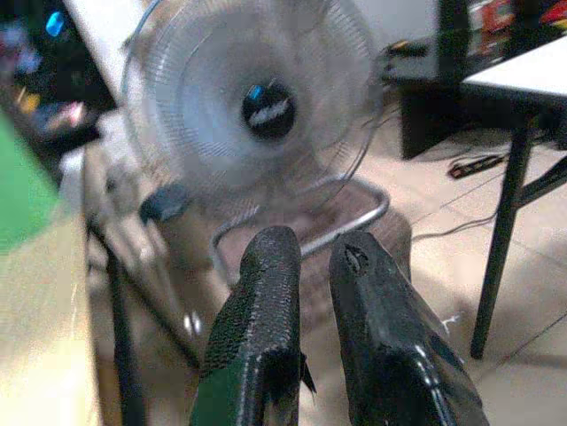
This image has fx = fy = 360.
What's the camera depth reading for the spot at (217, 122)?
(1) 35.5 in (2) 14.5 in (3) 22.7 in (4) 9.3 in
3
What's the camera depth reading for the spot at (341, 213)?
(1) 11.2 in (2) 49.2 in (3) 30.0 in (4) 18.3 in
3
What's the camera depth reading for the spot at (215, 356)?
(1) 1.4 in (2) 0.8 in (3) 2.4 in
3
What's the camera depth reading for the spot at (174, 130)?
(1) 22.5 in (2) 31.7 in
1
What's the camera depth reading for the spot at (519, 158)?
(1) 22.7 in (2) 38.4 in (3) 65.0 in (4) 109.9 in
1
